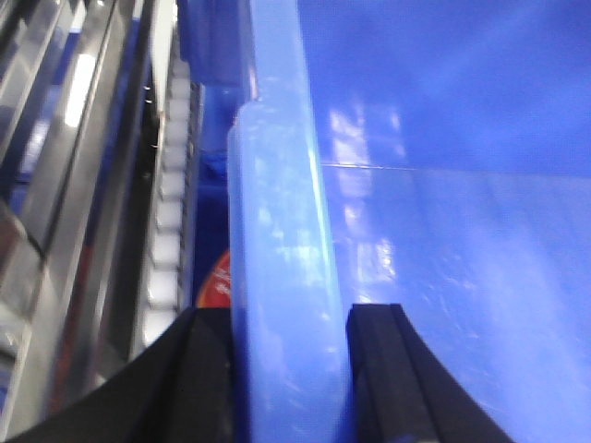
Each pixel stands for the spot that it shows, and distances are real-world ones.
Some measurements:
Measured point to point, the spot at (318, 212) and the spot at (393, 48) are 168 millimetres apart.
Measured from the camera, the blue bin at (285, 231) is 105 millimetres away.
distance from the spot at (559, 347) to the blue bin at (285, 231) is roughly 266 millimetres
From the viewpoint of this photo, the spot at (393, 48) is 244 millimetres away.
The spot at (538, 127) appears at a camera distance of 303 millimetres.
